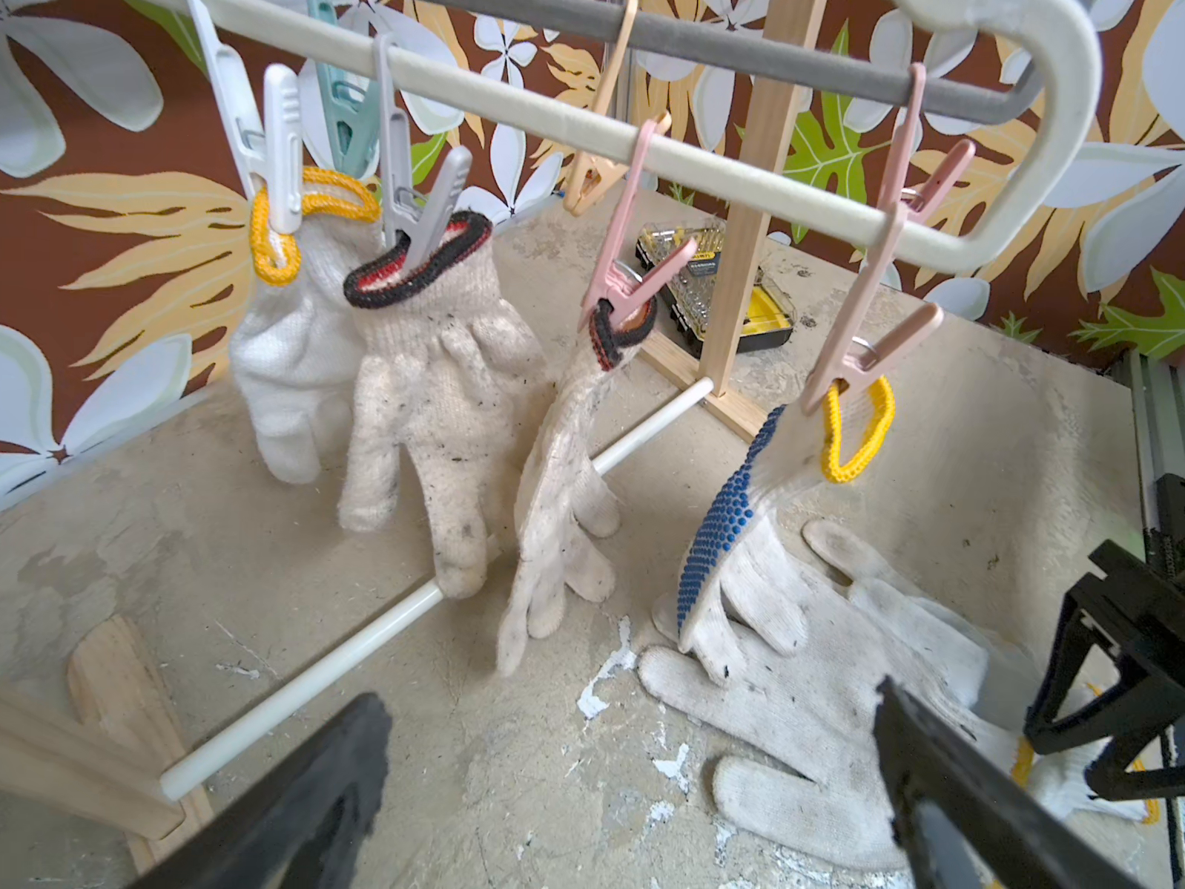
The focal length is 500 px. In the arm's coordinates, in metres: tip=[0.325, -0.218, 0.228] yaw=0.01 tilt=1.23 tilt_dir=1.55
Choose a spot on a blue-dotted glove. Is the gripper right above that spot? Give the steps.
Blue-dotted glove: pixel (731, 532)
Where the gripper would land: (604, 856)
Gap right in the image ≈ 0.050 m
Gap up in the image ≈ 0.098 m
Image right, in the arm's axes = (cos(yaw), sin(yaw)) = (cos(0.01), sin(0.01)) = (1.000, 0.010)
Image up, in the arm's axes = (-sin(yaw), cos(yaw)) = (-0.010, 1.000)
Move = gap right × image right + gap up × image up = 0.050 × (1.000, 0.010) + 0.098 × (-0.010, 1.000) = (0.049, 0.099) m
Goal = tip + move = (0.325, -0.218) + (0.049, 0.099) = (0.374, -0.119) m
Distance to move = √(0.049² + 0.099²) = 0.110 m
Lined up (within 0.02 m)? 0.110 ≥ 0.02, so no
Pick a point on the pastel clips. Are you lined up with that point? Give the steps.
Pastel clips: pixel (616, 289)
Where the gripper would land: (604, 856)
Gap right in the image ≈ -0.007 m (measured parallel to the ground, though from here the point appears right of the landing spot)
Gap up in the image ≈ 0.152 m
Image right, in the arm's axes = (cos(yaw), sin(yaw)) = (cos(0.01), sin(0.01)) = (1.000, 0.010)
Image up, in the arm's axes = (-sin(yaw), cos(yaw)) = (-0.010, 1.000)
Move = gap right × image right + gap up × image up = -0.007 × (1.000, 0.010) + 0.152 × (-0.010, 1.000) = (-0.009, 0.152) m
Goal = tip + move = (0.325, -0.218) + (-0.009, 0.152) = (0.316, -0.066) m
Distance to move = √((-0.009)² + 0.152²) = 0.152 m
Lined up (within 0.02 m)? 0.152 ≥ 0.02, so no
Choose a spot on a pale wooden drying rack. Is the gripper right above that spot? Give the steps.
Pale wooden drying rack: pixel (744, 231)
Where the gripper would land: (604, 856)
Gap right in the image ≈ 0.080 m
Gap up in the image ≈ 0.304 m
Image right, in the arm's axes = (cos(yaw), sin(yaw)) = (cos(0.01), sin(0.01)) = (1.000, 0.010)
Image up, in the arm's axes = (-sin(yaw), cos(yaw)) = (-0.010, 1.000)
Move = gap right × image right + gap up × image up = 0.080 × (1.000, 0.010) + 0.304 × (-0.010, 1.000) = (0.077, 0.305) m
Goal = tip + move = (0.325, -0.218) + (0.077, 0.305) = (0.402, 0.087) m
Distance to move = √(0.077² + 0.305²) = 0.315 m
Lined up (within 0.02 m)? 0.315 ≥ 0.02, so no
